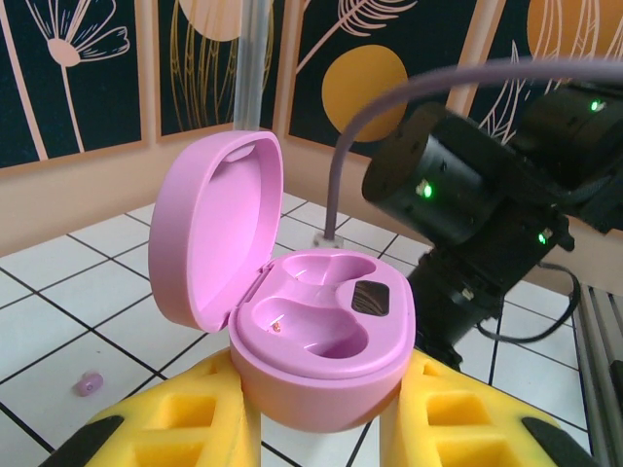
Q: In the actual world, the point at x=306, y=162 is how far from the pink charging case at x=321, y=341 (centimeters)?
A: Around 79.2 centimeters.
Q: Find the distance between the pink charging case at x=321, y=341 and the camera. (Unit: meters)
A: About 0.084 meters from the camera.
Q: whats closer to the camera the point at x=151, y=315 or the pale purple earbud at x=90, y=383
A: That would be the pale purple earbud at x=90, y=383.
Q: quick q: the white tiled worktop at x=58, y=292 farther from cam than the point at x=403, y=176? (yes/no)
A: yes
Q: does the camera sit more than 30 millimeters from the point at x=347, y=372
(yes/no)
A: yes
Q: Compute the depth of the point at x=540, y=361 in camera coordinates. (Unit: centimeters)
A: Estimated at 48.1 centimeters.
